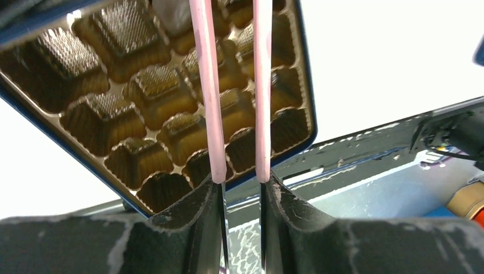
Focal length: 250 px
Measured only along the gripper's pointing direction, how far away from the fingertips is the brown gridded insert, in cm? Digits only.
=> 7.5
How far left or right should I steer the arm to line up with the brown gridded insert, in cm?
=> left 12.7
